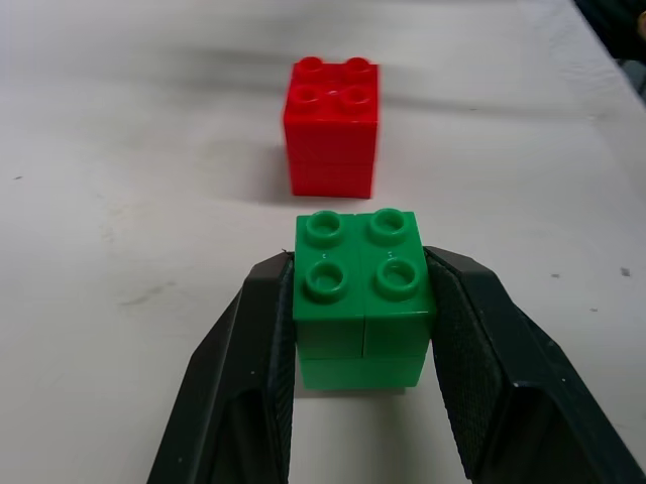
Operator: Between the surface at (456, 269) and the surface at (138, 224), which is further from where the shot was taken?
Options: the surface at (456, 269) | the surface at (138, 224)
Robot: the surface at (138, 224)
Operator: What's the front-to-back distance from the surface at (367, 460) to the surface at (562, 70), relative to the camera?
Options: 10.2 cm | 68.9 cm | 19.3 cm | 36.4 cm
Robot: 10.2 cm
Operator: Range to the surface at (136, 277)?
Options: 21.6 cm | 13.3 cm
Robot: 13.3 cm
